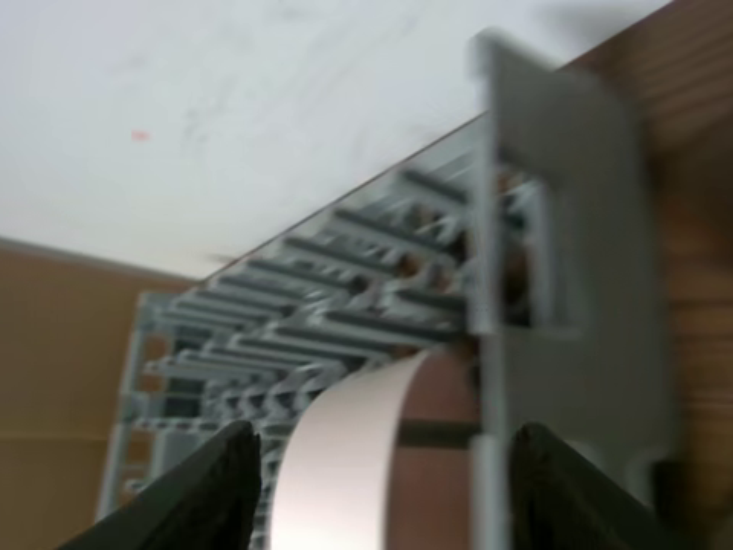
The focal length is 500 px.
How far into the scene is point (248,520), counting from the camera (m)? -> 0.089 meters
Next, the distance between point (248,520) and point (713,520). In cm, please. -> 16.7 centimeters
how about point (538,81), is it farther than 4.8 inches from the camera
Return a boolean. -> True
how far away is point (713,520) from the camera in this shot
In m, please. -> 0.167 meters
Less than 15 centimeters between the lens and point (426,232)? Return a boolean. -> False
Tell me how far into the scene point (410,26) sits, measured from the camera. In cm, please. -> 25.5 centimeters
